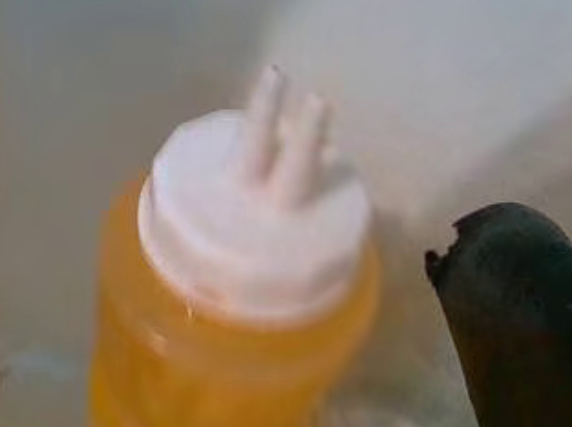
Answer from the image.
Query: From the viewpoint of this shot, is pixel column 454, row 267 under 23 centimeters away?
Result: yes
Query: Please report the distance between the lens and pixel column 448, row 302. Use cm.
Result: It's about 10.3 centimeters away.
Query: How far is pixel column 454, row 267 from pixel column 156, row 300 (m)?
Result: Approximately 0.041 meters.
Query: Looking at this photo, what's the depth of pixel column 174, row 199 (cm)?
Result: Its depth is about 9.8 centimeters.
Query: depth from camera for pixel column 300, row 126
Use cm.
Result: Depth: 10.1 centimeters.
